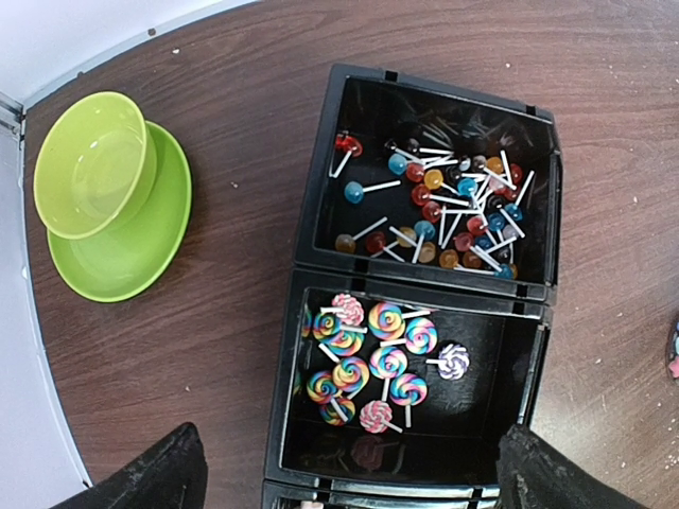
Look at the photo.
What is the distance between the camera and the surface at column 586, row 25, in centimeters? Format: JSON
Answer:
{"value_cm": 28.0}
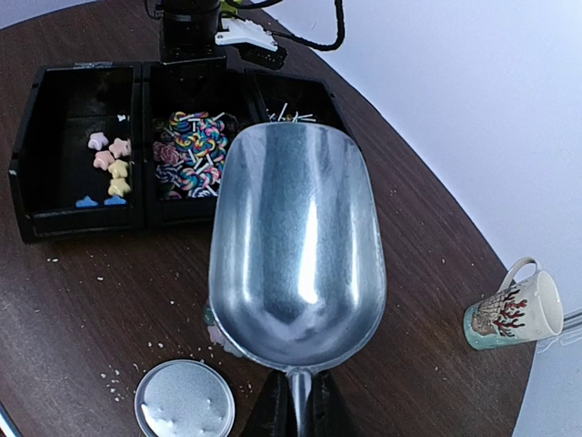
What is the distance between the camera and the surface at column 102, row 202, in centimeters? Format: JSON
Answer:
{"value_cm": 26.6}
